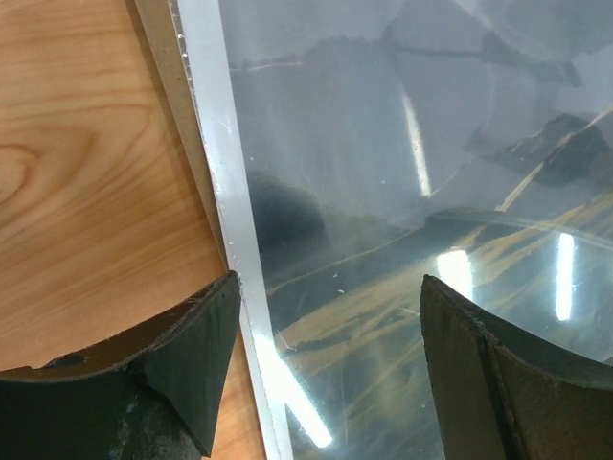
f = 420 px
1. Measure the straight-line distance from the spot at <355, 209> to the spot at <112, 162>.
Options: 14 cm | 20 cm | 9 cm
9 cm
2. Measure the straight-line distance from the spot at <488, 61> to the spot at <545, 282>.
Options: 31 cm | 7 cm | 15 cm
15 cm
3. Measure the straight-line distance from the spot at <178, 416> to the spot at <215, 107>.
Options: 10 cm | 18 cm
10 cm
4. Quick one: how much further out is the spot at <545, 282> than the spot at <355, 209>?
Options: 7 cm | 4 cm
7 cm
5. How far away from the viewer does the spot at <488, 61> sit?
Options: 18 cm | 29 cm
18 cm
6. What is the distance between the camera and the spot at <112, 162>?
Options: 7 cm | 14 cm | 3 cm
14 cm
7. Need depth of the spot at <441, 80> from the camera.
Options: 9 cm | 17 cm | 5 cm | 33 cm
17 cm
